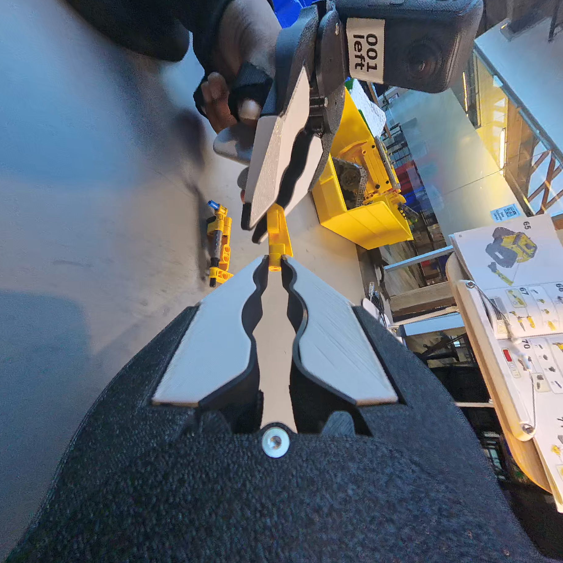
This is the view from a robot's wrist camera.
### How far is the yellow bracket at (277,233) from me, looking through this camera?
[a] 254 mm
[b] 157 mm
b

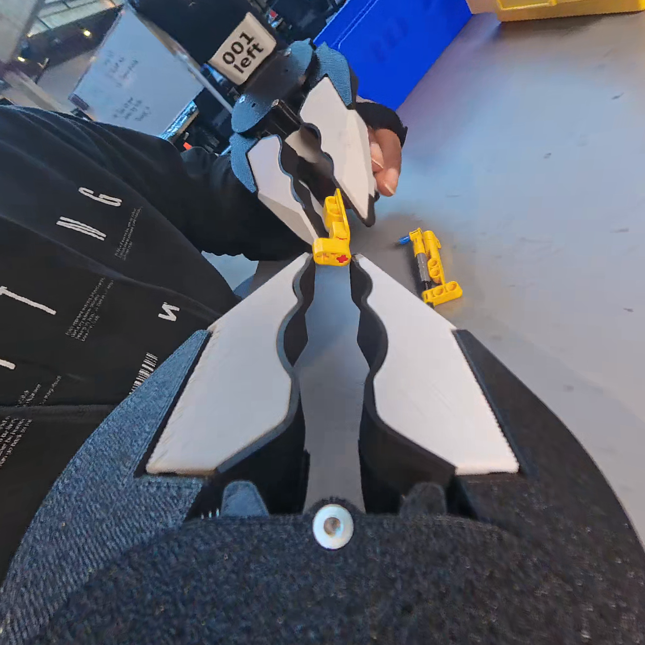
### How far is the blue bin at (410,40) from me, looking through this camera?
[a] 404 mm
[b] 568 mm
a

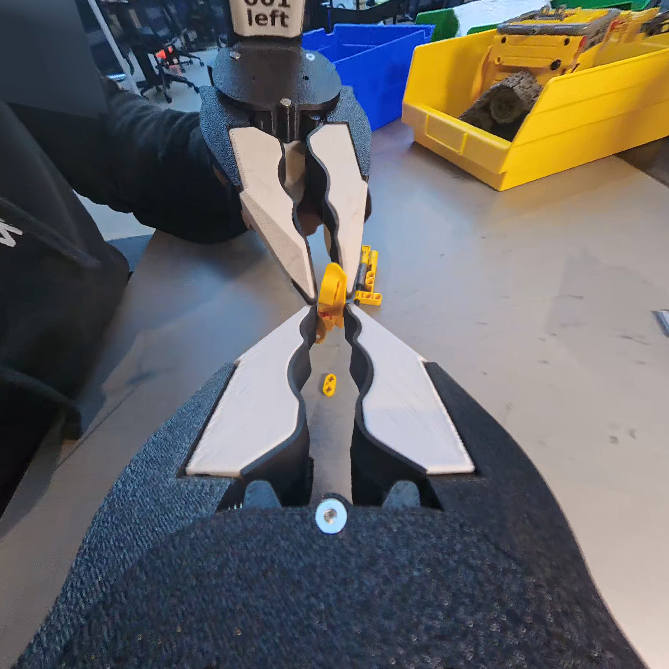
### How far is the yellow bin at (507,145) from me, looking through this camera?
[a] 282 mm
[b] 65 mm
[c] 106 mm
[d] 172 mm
a

